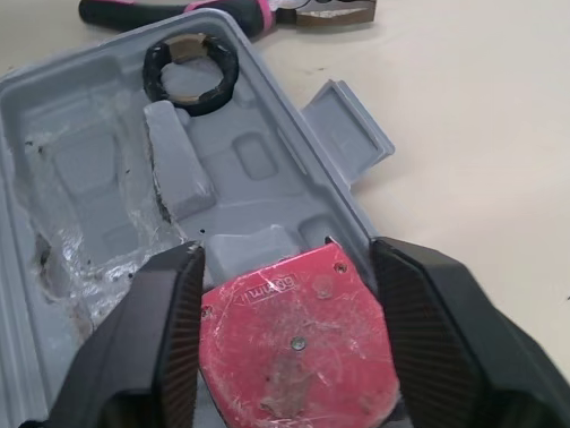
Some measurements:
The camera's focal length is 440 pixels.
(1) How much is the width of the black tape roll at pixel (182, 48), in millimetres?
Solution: 42 mm
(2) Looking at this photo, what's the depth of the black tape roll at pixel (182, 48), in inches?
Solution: 8.0 in
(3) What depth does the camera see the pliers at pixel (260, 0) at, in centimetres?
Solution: 21.9 cm
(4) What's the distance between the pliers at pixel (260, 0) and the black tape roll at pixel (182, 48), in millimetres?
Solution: 50 mm
